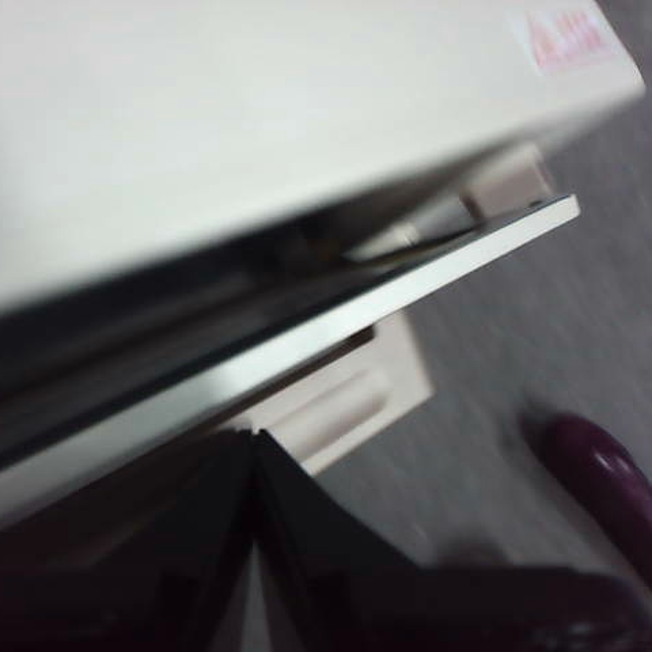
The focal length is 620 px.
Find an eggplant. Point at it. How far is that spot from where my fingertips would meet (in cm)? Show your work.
Where the fingertips would meet: pixel (257, 474), depth ≈ 12.3 cm
Eggplant: pixel (587, 461), depth ≈ 41.1 cm
Ahead = object depth − fingertip depth = 41.1 − 12.3 = 28.8 cm
Right of the fingertips ≈ 22.1 cm
Down from the fingertips ≈ 6.0 cm
Total distance = √(ahead² + right² + down²) = √(28.8² + 22.1² + 6.0²) = 36.8 cm
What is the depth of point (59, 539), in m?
0.177
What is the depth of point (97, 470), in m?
0.097
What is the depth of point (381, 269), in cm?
13.4
